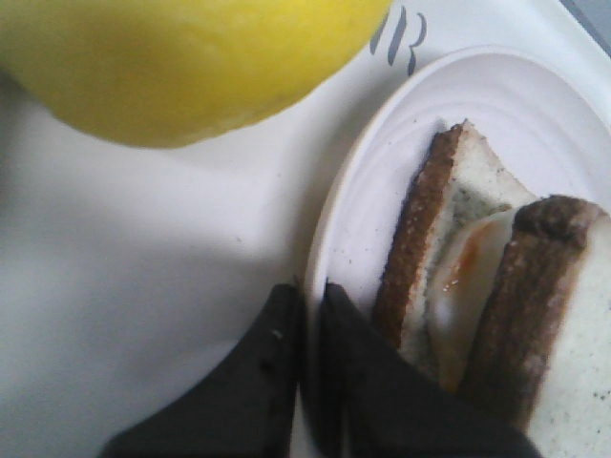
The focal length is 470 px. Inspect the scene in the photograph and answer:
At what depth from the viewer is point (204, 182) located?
0.122 meters

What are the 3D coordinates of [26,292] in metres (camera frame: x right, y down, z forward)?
(-0.056, 0.017, 0.094)

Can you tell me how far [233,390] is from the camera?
0.236 feet

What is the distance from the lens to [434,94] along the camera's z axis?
0.554 feet

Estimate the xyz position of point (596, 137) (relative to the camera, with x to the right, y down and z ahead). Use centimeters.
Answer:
(12.9, -3.1, 21.0)

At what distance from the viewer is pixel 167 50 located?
0.230 ft

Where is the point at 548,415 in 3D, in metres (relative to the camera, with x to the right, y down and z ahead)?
(0.061, 0.053, 0.119)

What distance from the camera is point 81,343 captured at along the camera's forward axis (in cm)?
10.0

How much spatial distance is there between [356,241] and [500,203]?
59 mm

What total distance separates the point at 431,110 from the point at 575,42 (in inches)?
6.62

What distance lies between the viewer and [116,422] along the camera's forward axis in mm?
103

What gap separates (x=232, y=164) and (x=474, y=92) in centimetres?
10.5

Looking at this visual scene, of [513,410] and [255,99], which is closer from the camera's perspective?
[255,99]

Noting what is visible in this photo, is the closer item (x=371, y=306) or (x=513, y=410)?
(x=513, y=410)

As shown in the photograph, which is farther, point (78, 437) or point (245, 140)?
point (245, 140)

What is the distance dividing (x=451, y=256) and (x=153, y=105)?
0.106 m

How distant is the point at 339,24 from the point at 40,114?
0.065 meters

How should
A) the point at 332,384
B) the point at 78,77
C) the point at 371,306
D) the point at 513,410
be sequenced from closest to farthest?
1. the point at 78,77
2. the point at 332,384
3. the point at 513,410
4. the point at 371,306

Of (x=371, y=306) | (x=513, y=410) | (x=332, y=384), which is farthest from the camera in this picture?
(x=371, y=306)

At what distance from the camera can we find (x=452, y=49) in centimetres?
20.5

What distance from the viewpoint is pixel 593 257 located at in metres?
0.121

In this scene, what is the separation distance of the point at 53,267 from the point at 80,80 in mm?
44

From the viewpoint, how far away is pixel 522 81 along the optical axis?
0.186m
